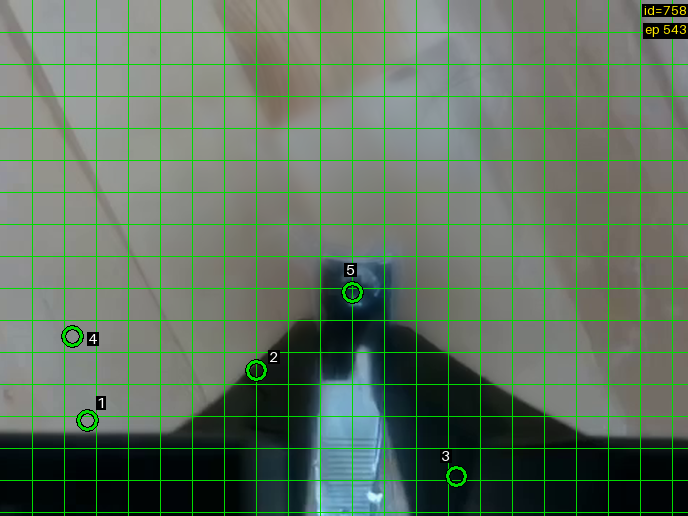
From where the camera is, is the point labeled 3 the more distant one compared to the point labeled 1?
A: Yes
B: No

B

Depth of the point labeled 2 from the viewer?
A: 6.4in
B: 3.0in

B

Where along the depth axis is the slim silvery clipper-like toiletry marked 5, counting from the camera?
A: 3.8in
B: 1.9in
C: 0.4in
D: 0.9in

A

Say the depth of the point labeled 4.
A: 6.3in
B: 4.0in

B

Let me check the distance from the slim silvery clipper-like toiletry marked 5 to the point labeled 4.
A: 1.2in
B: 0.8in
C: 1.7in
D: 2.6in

D

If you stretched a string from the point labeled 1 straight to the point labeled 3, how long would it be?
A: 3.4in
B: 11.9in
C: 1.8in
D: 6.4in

A

